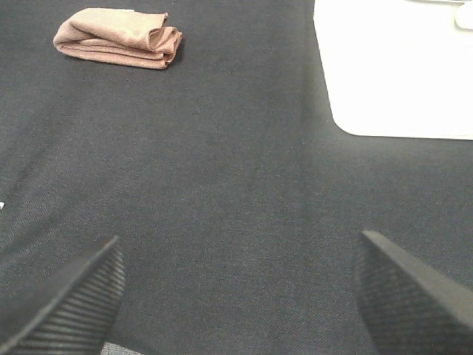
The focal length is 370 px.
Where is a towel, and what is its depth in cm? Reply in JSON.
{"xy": [117, 36], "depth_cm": 49.5}
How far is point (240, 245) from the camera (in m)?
0.356
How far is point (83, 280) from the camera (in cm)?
9.0
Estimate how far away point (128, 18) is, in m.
0.519
